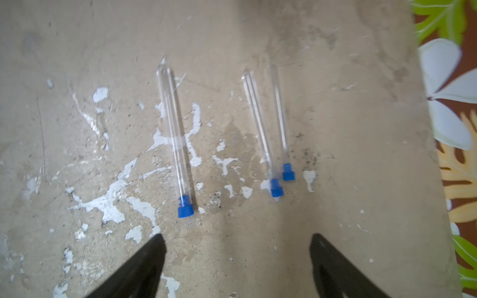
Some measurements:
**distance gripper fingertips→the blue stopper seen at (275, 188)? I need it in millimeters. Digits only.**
126

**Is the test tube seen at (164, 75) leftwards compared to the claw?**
yes

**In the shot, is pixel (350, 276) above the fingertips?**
no

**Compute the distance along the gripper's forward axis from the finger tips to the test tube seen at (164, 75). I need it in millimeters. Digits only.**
149

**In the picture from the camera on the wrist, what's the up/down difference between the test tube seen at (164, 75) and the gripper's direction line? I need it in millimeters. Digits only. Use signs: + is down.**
-72

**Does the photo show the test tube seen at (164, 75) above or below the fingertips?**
above

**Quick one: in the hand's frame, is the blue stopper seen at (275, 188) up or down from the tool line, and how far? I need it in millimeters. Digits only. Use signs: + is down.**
49

